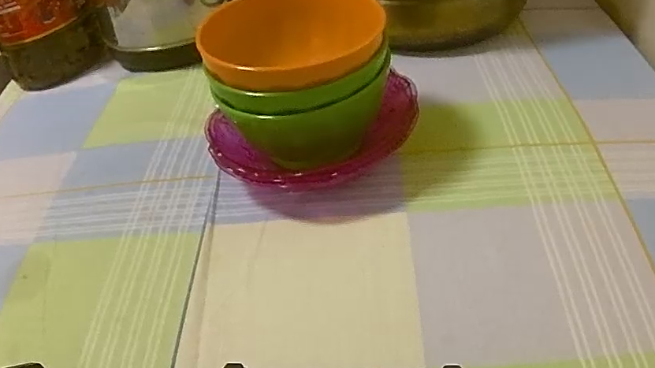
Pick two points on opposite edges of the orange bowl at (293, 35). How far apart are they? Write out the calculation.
Actual size ≈ 14.6 cm
Edge pixels: (199, 52), (385, 21)
Size in the image = √((385 - 199)² + (52 - 21)²) = 189 px
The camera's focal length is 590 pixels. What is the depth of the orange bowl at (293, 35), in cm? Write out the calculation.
Depth = focal length · actual size / size in the image = 590 · 14.6 / 189 = 45.6 cm
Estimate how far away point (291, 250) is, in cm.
44.9
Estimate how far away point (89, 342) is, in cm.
41.3
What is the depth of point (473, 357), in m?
0.358
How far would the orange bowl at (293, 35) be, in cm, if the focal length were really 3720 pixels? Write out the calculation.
Depth = focal length · actual size / size in the image = 3720 · 14.6 / 189 = 287.4 cm
